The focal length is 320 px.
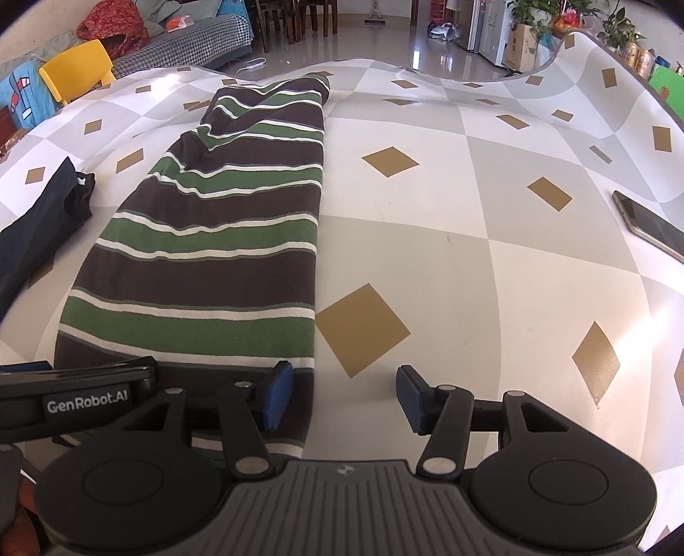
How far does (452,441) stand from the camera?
0.213 ft

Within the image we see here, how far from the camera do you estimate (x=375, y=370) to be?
0.561 ft

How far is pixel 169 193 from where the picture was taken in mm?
238

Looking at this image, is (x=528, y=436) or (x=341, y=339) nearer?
(x=528, y=436)

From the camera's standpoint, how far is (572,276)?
0.209 m

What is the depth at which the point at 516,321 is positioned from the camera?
0.614 ft

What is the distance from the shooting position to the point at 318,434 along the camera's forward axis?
15.2cm

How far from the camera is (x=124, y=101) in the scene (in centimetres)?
53.5

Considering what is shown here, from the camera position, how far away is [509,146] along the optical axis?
328 millimetres

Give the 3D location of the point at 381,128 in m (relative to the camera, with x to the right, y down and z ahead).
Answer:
(0.044, -0.201, 0.339)

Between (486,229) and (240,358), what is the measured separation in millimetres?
206

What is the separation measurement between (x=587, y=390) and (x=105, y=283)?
34.8 centimetres

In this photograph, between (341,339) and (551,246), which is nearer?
(341,339)

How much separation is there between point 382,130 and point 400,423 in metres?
0.318

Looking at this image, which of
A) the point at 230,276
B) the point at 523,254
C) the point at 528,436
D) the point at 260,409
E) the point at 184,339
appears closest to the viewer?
the point at 528,436

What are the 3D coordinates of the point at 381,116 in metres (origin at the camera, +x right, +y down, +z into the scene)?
(0.047, -0.232, 0.359)

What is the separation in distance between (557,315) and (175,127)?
0.522m
